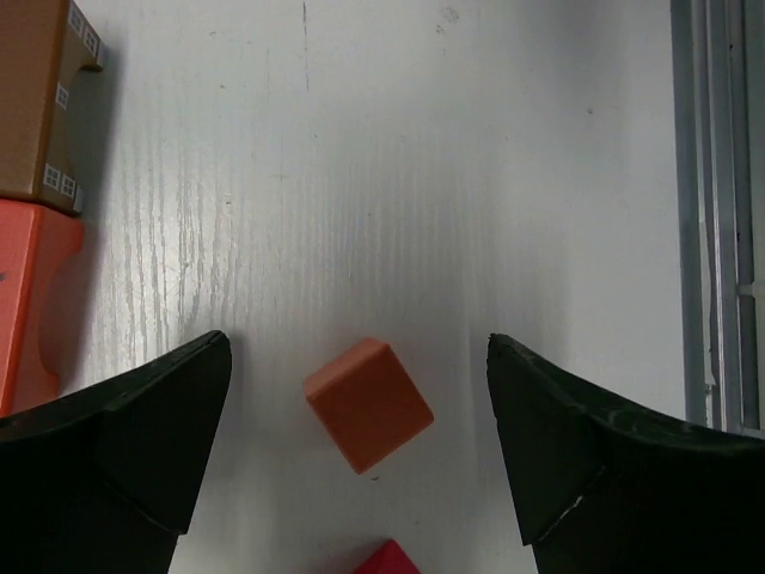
From the fingertips, the distance to the orange-red block located at (38, 238) comes to 4 inches.
The image puts the brown block located at (365, 400) at a depth of 6 inches.
The lateral correction needed for the cube located at (389, 555) is to the right.
